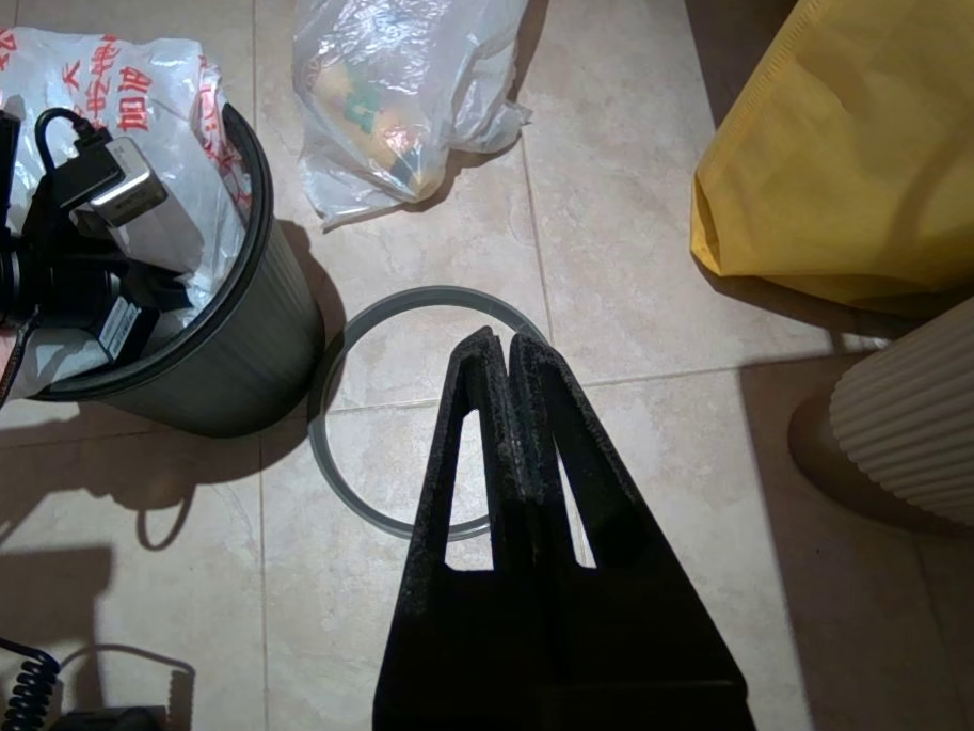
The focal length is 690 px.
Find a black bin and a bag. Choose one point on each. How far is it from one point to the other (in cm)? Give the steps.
Black bin: at (223, 381), depth ≈ 52.1 cm
Bag: at (403, 58), depth ≈ 69.9 cm
Difference across the image ≈ 35.1 cm
Depth difference = 69.9 − 52.1 = 17.8 cm
Distance = √(difference across the image² + depth difference²) = √(35.1² + 17.8²) = 39.4 cm
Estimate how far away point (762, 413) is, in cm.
65.8
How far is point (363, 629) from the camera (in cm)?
62.9
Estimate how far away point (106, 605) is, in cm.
65.0
